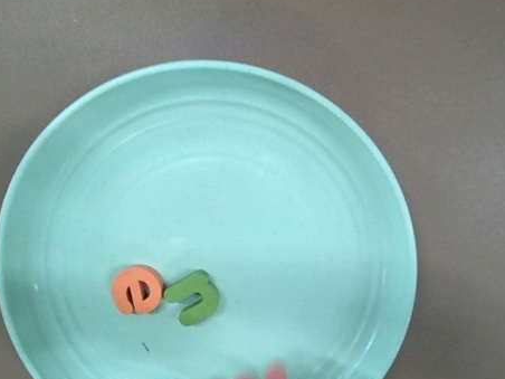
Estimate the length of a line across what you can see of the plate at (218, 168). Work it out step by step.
Physical size ≈ 19.7 cm
Opposite edges: (9, 186), (403, 336)
Size in the image = √((403 − 9)² + (336 − 186)²) = 422 px
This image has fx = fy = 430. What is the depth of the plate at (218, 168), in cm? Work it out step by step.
Depth = focal length × physical size ÷ size in the image = 430 × 19.7 ÷ 422 = 20.1 cm
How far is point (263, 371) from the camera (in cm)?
23.7
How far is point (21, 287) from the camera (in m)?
0.208
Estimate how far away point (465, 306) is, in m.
0.238
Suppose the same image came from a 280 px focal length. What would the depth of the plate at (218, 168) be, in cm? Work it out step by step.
Depth = focal length × physical size ÷ size in the image = 280 × 19.7 ÷ 422 = 13.1 cm
